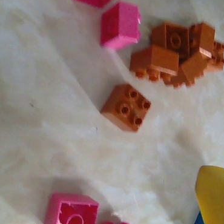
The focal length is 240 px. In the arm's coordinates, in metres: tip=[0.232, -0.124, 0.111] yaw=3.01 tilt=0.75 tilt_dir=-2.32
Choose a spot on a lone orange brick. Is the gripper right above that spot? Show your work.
Lone orange brick: at (126, 107)
Where the gripper would land: (32, 150)
Error right in the image: about 0.070 m
Error up in the image: about 0.034 m
Image right, in the arm's axes = (cos(yaw), sin(yaw)) = (cos(3.01), sin(3.01)) = (-0.991, 0.131)
Image up, in the arm's axes = (-sin(yaw), cos(yaw)) = (-0.131, -0.991)
Move = error right * image right + error up * image up = 0.070 * (-0.991, 0.131) + 0.034 * (-0.131, -0.991) = (-0.074, -0.025) m
Goal = tip + move = (0.232, -0.124) + (-0.074, -0.025) = (0.158, -0.149) m
Distance to move = sqrt((-0.074)^2 + (-0.025)^2) = 0.078 m
Lined up (within 0.02 m)? 0.078 >= 0.02, so no
